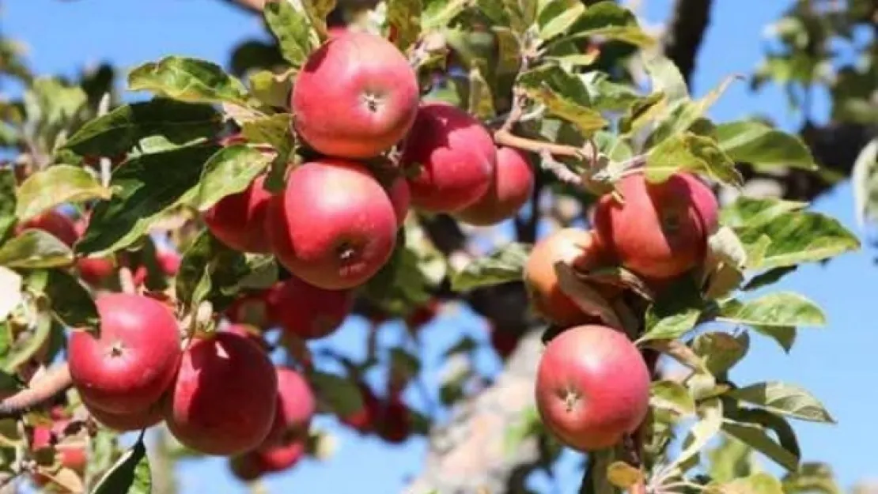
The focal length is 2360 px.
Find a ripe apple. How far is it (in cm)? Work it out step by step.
Pixel: (332, 224)
Edge pixels: (300, 166), (365, 281)
Size in the image = sqrt((365 - 300)^2 + (281 - 166)^2) = 132 px
Real size: about 7.1 cm
Depth = focal length * real size / size in the image = 2360 * 7.1 / 132 = 126.9 cm
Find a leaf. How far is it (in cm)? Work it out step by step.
Pixel: (145, 126)
Edge pixels: (64, 143), (221, 115)
Size in the image = sqrt((221 - 64)^2 + (143 - 115)^2) = 159 px
Real size: about 8.9 cm
Depth = focal length * real size / size in the image = 2360 * 8.9 / 159 = 132.1 cm
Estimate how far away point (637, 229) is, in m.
1.303
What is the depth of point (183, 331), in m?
1.344
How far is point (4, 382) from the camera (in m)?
1.365
